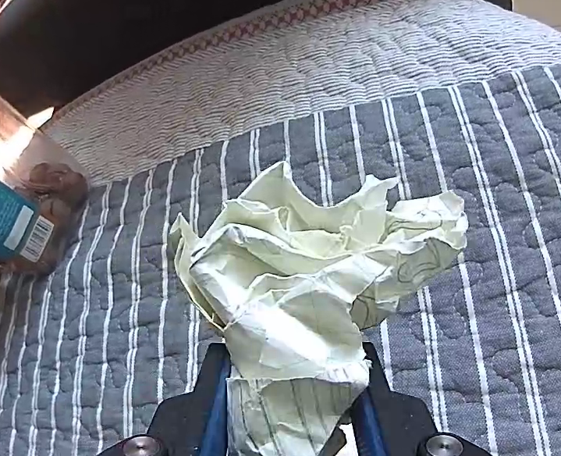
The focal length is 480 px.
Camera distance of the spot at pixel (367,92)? 30 centimeters
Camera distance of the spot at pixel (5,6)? 47 centimeters
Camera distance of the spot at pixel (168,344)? 27 centimeters
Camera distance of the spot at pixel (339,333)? 10 centimeters
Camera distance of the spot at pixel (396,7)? 34 centimeters
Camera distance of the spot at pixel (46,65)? 46 centimeters
